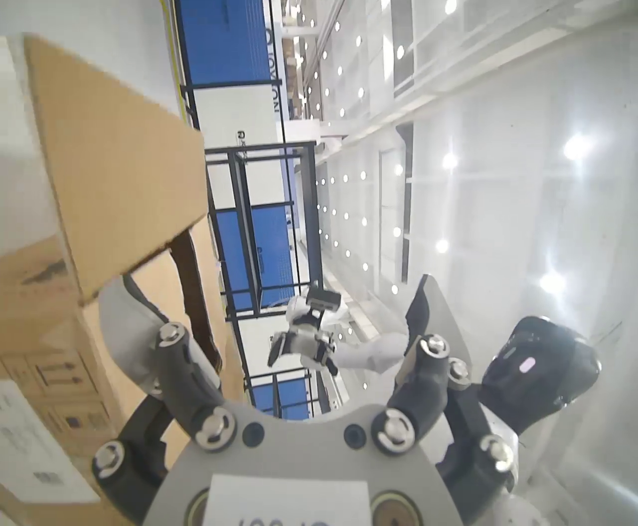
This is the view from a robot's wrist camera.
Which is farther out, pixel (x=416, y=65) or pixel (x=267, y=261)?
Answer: pixel (x=416, y=65)
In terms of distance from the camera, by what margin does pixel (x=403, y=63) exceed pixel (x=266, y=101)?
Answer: ~6.9 ft
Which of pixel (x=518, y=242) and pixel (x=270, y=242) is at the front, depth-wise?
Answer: pixel (x=270, y=242)
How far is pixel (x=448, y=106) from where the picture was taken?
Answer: ~15.5 ft
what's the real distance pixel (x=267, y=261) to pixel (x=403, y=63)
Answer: ~17.0 ft
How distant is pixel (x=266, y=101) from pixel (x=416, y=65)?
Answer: ~12.5 ft
